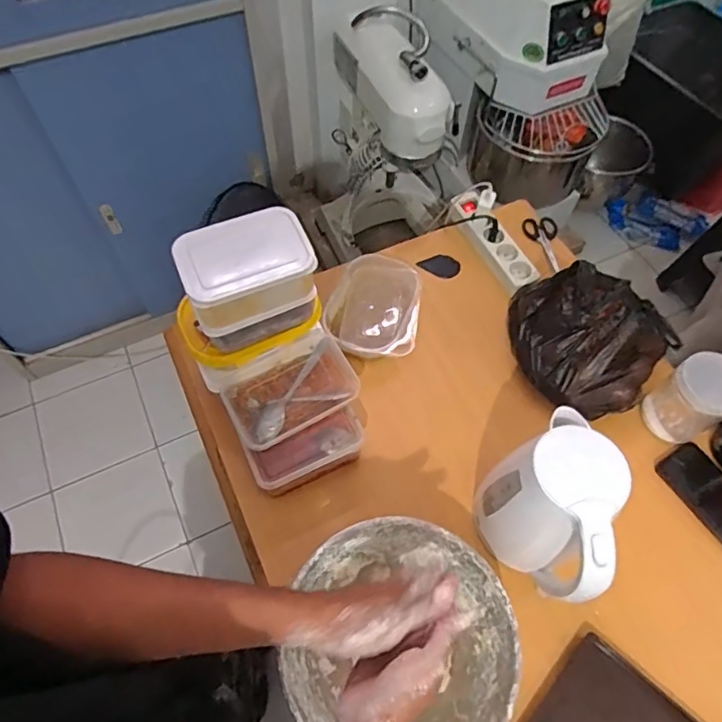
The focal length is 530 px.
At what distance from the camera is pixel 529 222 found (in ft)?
3.382

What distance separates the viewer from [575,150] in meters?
1.537

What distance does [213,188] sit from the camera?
4.888 feet

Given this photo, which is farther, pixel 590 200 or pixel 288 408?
pixel 590 200

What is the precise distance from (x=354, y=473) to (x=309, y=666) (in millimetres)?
260

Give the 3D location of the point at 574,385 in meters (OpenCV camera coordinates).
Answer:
(0.319, 0.037, 0.798)

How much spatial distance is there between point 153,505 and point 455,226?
111.6 cm

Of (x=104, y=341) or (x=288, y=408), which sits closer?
(x=288, y=408)

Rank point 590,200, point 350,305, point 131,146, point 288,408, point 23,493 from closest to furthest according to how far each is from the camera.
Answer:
1. point 288,408
2. point 350,305
3. point 131,146
4. point 23,493
5. point 590,200

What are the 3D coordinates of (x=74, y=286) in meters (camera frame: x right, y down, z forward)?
(-0.832, -0.217, 1.549)

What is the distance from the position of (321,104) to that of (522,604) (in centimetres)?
151.8

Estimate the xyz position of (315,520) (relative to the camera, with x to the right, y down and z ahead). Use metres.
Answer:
(-0.065, 0.226, 0.759)

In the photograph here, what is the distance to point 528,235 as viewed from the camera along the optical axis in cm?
102.5

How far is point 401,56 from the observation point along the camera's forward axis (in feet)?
4.283

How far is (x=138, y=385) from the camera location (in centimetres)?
166.4

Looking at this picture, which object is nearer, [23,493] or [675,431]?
[675,431]

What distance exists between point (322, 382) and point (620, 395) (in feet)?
1.432

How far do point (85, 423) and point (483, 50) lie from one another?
5.096ft

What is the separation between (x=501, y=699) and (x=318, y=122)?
165.6 centimetres

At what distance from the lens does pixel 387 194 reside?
172.7cm

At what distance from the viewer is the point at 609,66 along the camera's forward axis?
1.679m

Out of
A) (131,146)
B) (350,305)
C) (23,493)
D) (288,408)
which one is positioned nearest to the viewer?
(288,408)

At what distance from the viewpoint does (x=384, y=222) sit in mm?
1820
